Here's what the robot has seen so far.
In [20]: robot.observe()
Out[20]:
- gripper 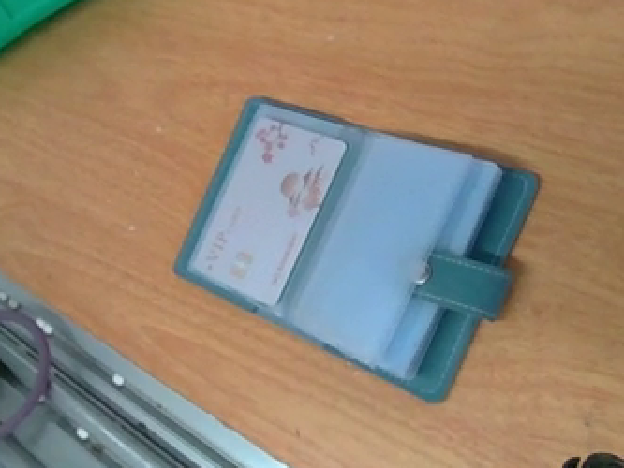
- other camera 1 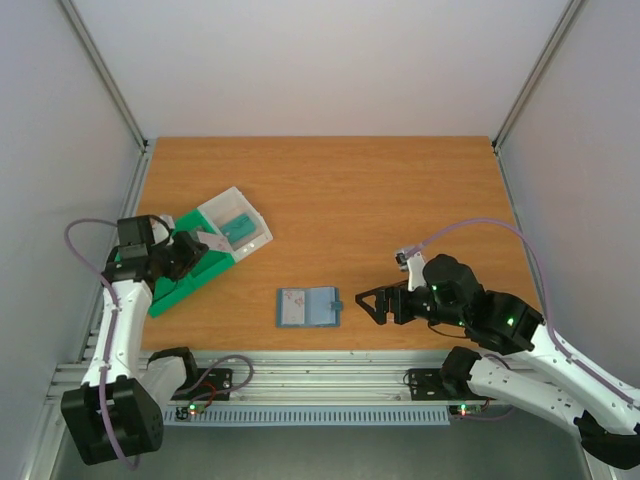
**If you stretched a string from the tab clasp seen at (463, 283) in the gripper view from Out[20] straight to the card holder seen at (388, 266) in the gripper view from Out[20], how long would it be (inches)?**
~1.2 in.

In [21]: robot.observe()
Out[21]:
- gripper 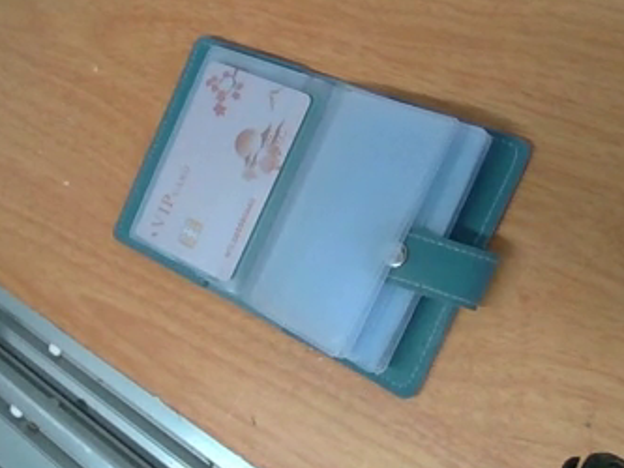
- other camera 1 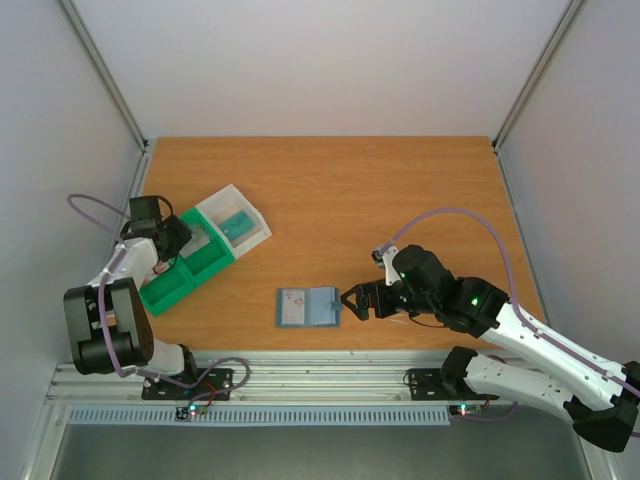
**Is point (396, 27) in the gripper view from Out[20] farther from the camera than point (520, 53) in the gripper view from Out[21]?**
Yes.

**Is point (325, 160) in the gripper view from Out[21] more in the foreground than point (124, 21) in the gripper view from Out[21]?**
Yes.

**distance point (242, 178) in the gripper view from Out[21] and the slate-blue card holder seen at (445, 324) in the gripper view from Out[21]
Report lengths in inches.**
~4.0 in.

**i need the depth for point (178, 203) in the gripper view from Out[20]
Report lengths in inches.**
~15.9 in.

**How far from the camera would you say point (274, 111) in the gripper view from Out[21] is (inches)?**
~12.2 in.

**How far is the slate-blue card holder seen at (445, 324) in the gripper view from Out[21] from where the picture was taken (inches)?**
~10.7 in.

